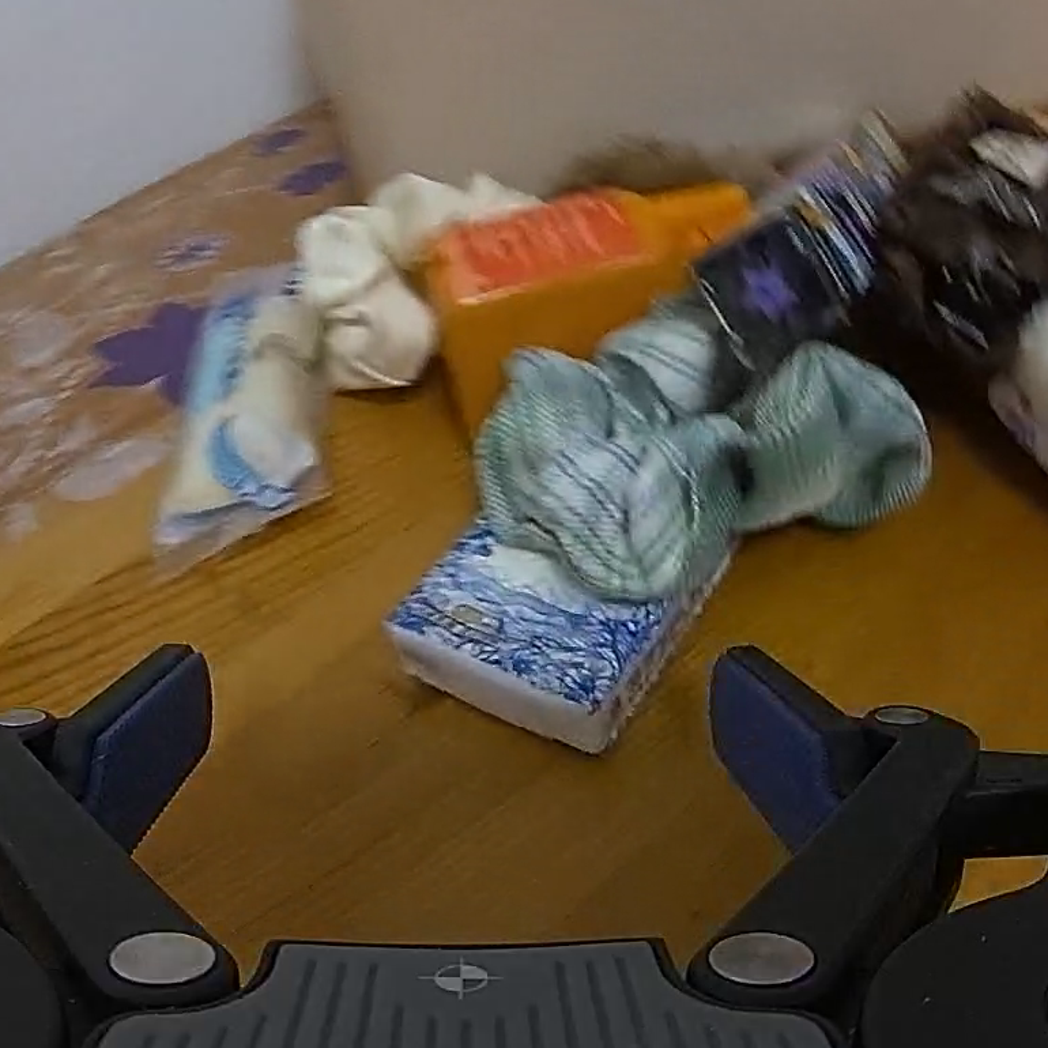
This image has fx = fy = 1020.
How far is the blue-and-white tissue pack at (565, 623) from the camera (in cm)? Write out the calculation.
Actual span ≈ 4.9 cm
Edges: (433, 566), (663, 666)
Span in pixels = √((663 - 433)² + (666 - 566)²) = 251 px
Depth = focal length × actual span / span in pixels = 1020 × 4.9 / 251 = 19.9 cm
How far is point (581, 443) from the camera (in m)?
0.194
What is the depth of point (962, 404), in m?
0.232
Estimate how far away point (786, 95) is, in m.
0.305
